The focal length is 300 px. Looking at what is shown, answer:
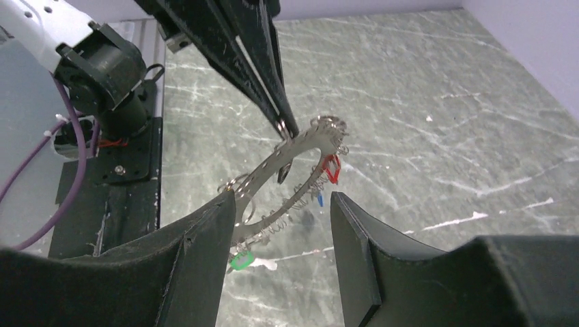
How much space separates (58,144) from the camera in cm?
41.5

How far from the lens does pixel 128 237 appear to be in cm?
35.8

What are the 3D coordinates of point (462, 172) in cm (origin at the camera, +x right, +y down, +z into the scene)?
(25.2, 1.6, 44.3)

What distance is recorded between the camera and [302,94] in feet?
1.693

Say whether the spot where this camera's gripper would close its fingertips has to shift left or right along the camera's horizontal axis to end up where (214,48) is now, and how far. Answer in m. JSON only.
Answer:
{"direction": "left", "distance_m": 0.035}

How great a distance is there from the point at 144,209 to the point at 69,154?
146 millimetres

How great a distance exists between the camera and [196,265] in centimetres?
9.0

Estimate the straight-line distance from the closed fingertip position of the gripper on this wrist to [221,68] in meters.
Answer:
0.078

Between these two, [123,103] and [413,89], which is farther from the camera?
[413,89]

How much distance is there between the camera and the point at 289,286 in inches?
13.33

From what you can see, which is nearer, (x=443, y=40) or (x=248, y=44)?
(x=248, y=44)

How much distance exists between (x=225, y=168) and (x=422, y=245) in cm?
36.7

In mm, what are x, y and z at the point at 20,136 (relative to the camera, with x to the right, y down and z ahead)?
(-401, -37, 428)

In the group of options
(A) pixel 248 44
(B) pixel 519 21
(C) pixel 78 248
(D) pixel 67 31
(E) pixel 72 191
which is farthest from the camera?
(B) pixel 519 21

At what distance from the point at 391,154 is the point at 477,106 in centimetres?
21.2

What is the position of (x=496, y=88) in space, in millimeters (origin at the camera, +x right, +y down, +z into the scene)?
(384, -141, 558)

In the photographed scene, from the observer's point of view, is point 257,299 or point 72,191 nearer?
point 257,299

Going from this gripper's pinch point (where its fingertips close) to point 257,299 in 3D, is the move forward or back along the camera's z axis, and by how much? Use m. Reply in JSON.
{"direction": "forward", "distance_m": 0.180}

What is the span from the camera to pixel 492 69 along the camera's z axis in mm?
588

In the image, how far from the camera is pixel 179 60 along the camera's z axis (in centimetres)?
54.8

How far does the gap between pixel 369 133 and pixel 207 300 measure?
1.352 ft

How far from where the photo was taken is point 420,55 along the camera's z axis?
23.70 inches

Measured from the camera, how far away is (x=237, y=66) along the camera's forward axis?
0.155m

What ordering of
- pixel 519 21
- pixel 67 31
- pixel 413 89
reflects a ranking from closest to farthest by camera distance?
1. pixel 67 31
2. pixel 413 89
3. pixel 519 21

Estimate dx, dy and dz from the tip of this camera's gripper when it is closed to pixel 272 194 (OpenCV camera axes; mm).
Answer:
(-25, 25, 253)

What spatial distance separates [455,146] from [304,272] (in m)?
0.317
